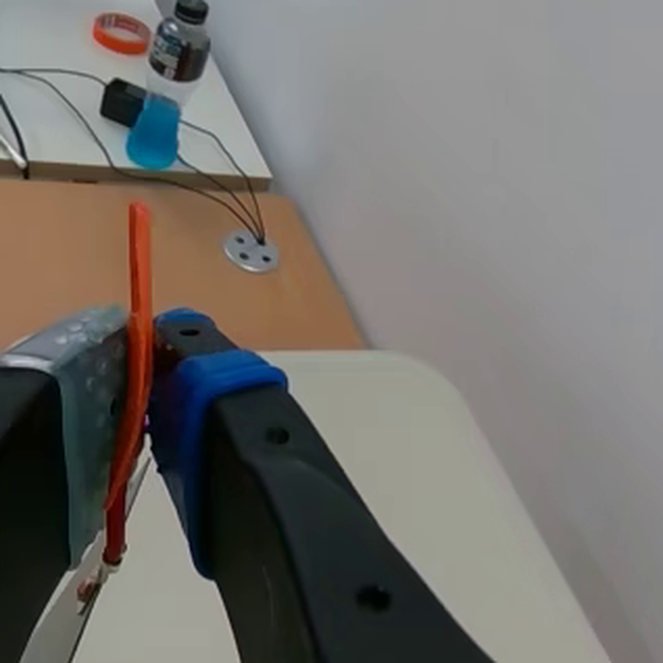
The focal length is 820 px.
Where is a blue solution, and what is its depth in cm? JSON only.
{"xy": [153, 140], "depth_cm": 104.5}
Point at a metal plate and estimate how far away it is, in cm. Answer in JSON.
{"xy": [255, 255], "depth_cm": 101.3}
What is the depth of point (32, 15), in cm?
122.3
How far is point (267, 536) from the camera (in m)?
0.08
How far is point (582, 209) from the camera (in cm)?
69.3
